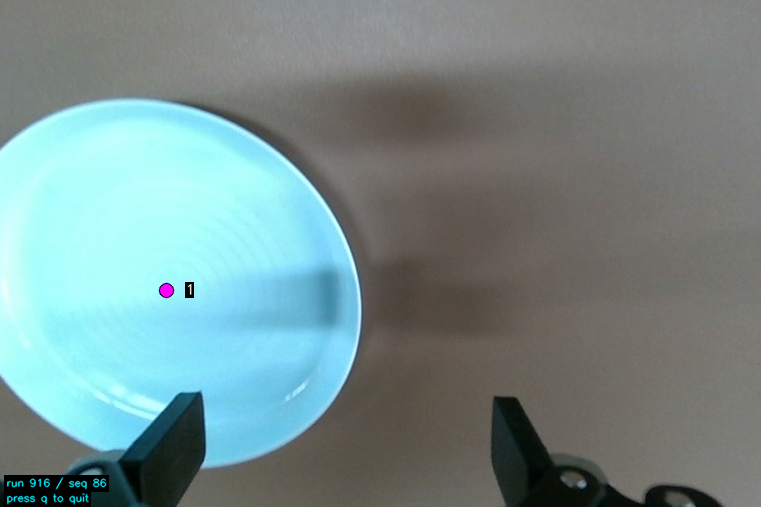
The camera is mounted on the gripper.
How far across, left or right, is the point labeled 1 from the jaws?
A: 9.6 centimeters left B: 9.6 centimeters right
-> A
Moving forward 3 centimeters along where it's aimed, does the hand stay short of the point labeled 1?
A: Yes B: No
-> A
